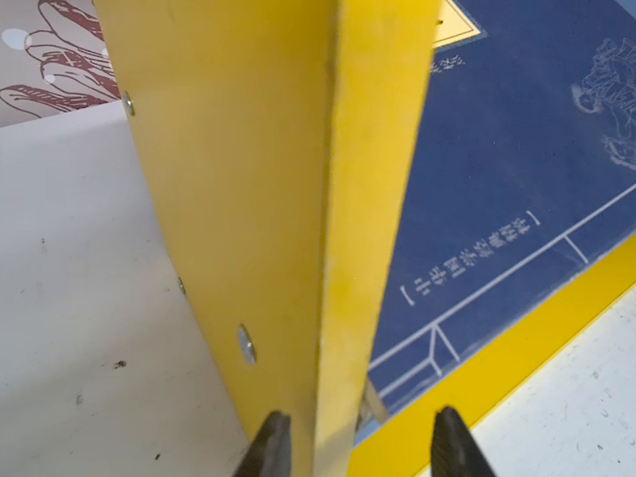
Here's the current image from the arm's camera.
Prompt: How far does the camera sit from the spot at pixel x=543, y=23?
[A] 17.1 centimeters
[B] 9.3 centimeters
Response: [A]

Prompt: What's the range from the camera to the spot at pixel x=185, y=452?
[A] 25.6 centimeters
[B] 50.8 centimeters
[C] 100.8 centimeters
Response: [A]

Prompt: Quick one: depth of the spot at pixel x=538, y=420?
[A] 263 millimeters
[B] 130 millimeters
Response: [A]

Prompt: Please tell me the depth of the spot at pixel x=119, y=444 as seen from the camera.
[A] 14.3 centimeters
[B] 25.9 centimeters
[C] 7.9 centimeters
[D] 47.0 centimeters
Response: [B]

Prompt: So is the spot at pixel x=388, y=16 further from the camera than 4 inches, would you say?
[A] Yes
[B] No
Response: [B]

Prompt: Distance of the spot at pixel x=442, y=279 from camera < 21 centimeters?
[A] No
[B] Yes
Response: [B]

